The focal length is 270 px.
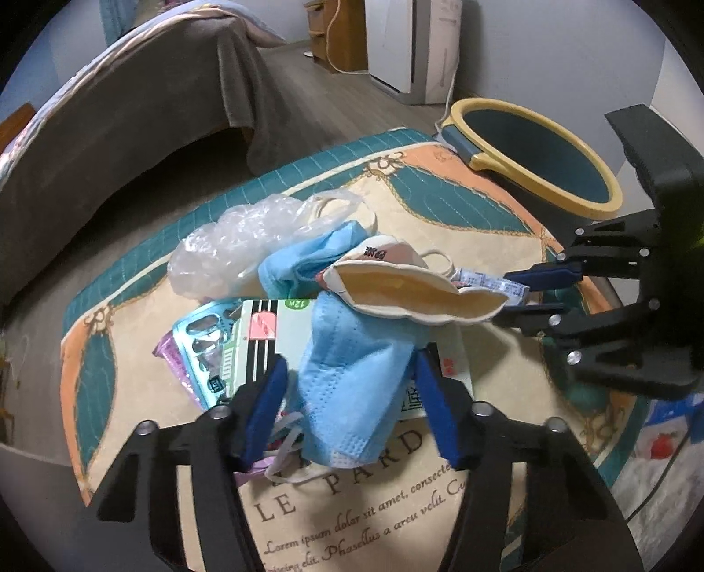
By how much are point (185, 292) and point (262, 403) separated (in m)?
0.12

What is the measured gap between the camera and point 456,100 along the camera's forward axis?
2.826ft

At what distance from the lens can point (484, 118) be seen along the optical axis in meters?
0.31

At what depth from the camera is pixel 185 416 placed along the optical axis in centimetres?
14.5

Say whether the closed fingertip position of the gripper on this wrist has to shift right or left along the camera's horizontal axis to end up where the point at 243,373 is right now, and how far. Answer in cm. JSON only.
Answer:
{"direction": "left", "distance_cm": 5.4}

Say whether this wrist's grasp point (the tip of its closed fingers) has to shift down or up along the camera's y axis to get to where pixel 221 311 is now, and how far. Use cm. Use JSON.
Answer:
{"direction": "up", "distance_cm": 2.1}

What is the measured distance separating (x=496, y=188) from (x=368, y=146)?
0.14 m

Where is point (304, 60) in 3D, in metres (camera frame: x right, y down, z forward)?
(-0.358, -1.703, 1.447)

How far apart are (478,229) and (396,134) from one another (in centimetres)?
15.5

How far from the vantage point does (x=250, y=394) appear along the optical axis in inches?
3.31

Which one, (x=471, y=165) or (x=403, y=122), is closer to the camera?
(x=471, y=165)

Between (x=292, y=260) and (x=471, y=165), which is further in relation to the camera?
(x=471, y=165)

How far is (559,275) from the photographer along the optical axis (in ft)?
0.45

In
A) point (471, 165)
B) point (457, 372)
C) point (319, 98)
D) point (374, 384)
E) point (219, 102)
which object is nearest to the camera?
point (374, 384)

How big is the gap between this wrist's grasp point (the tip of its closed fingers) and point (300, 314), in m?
0.04

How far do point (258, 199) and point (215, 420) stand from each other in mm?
206

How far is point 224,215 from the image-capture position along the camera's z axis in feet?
0.57

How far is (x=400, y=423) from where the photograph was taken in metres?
0.14

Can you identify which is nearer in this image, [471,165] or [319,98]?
[471,165]

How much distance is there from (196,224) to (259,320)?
0.15 m

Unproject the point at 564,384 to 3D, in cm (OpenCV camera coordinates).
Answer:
(14.2, 6.3, 13.2)

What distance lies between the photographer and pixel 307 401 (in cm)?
11.2

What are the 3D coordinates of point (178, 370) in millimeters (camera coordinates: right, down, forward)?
(-105, 48, 134)

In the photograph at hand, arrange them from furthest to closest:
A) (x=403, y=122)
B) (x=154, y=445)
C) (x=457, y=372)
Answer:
(x=403, y=122) > (x=457, y=372) > (x=154, y=445)

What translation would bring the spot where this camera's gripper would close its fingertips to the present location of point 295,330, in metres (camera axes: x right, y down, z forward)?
(-0.029, -0.014, 0.006)

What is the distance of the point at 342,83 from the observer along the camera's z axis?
1.03 meters

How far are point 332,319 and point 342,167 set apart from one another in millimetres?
185
